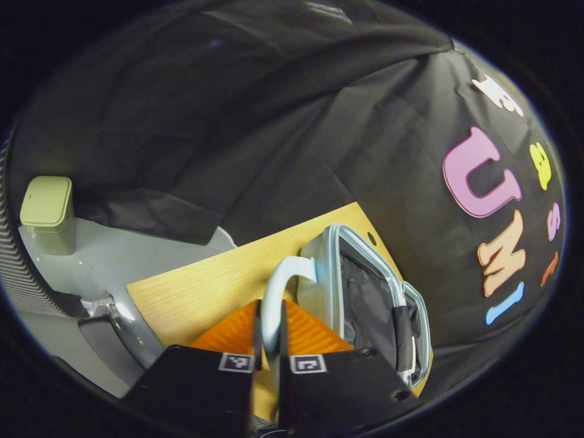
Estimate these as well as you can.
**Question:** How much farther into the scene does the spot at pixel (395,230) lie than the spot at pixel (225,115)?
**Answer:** approximately 19.5 centimetres

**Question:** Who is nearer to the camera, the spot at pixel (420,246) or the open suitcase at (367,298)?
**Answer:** the open suitcase at (367,298)

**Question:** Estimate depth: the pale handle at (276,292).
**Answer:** approximately 12.2 centimetres

